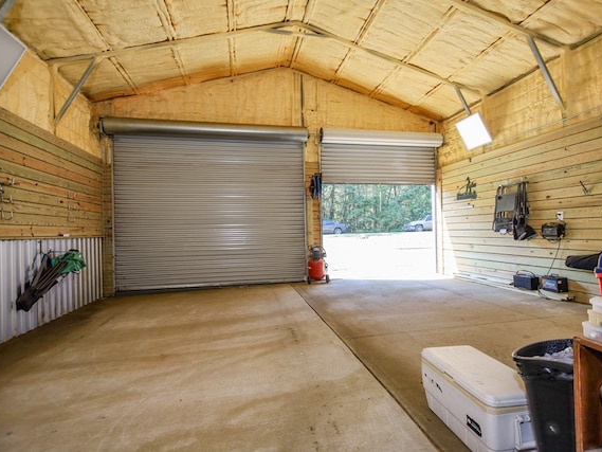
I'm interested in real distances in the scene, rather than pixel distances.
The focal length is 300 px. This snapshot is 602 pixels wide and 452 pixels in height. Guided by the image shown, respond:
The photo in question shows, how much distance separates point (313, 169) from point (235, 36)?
2.97m

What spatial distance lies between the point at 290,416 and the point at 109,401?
130 cm

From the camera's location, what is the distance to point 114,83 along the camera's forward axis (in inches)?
219

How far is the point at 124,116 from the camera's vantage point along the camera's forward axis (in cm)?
603

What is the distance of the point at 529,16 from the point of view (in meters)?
3.95

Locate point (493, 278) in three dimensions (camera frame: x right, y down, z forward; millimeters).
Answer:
(3852, 1057, 5980)

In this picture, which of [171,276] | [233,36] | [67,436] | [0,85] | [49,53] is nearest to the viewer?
[67,436]

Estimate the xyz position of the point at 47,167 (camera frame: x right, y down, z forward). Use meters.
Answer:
(-3.49, -0.80, 4.29)

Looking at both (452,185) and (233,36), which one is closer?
(233,36)

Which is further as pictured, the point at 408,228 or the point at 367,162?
the point at 408,228

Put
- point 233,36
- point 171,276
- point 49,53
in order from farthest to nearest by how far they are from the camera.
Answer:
point 171,276
point 233,36
point 49,53

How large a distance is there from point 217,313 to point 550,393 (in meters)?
3.94

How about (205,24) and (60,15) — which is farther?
(205,24)

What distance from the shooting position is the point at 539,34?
168 inches

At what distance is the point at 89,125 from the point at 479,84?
24.2 ft

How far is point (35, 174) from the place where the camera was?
13.2ft

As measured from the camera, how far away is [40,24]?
3.68 m

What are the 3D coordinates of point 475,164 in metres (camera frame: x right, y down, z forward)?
(3.71, -1.30, 6.36)

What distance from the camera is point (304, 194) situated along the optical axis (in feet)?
22.5

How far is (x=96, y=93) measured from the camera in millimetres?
5721

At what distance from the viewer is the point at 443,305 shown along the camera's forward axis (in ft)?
14.7

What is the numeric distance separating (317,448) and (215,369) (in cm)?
130

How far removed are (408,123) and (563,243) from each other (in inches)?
165
